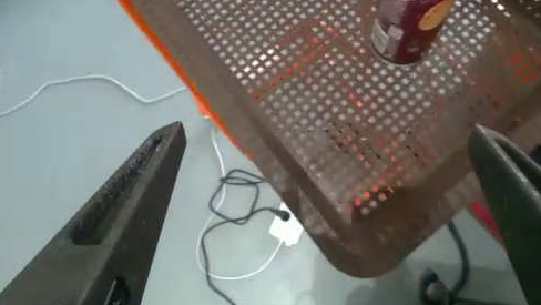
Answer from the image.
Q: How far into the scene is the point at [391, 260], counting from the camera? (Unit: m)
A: 0.261 m.
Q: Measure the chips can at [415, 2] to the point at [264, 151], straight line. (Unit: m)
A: 0.162 m.
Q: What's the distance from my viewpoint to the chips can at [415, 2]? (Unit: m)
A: 0.267 m.
